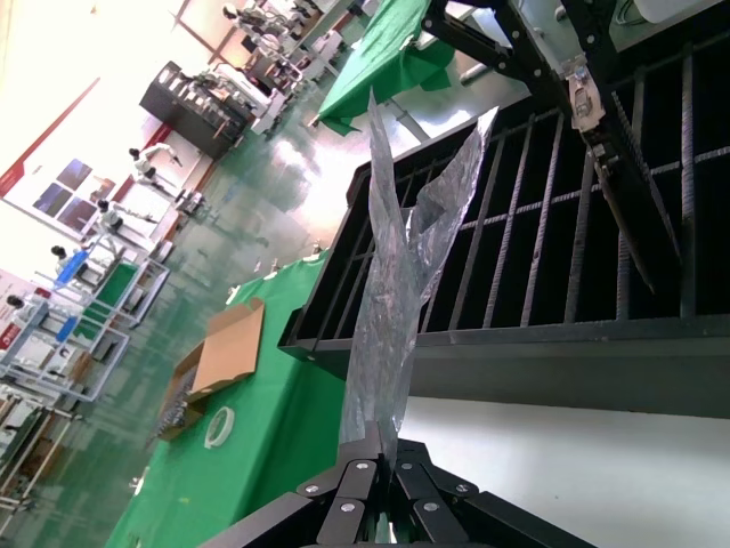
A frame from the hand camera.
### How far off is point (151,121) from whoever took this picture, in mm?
about 7455 mm

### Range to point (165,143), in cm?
about 754.6 cm

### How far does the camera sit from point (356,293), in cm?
about 60.2 cm

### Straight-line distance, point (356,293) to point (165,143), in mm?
about 8006 mm

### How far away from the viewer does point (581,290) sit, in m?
about 0.353 m

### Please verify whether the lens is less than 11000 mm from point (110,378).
yes

